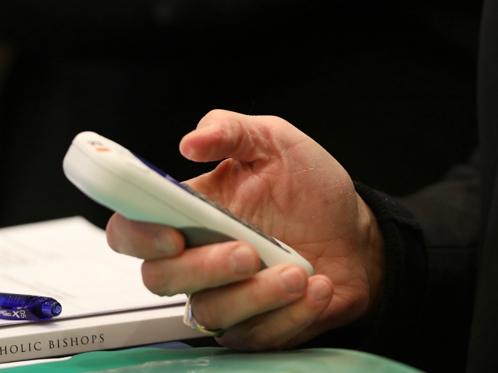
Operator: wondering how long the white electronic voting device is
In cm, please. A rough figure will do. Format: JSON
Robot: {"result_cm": 14}
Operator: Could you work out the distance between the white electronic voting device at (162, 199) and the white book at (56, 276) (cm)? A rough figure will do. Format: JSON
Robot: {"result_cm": 21}
